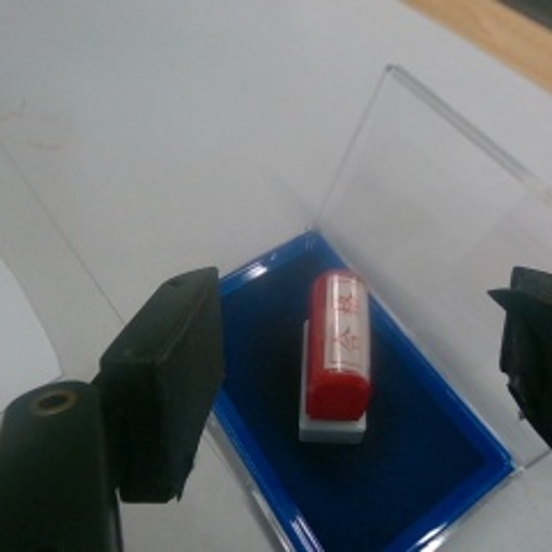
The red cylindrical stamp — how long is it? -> Best guess, 4.9 cm.
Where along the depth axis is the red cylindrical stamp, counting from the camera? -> It's about 14.5 cm away.
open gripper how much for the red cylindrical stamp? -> I'd put it at 1.8 cm.
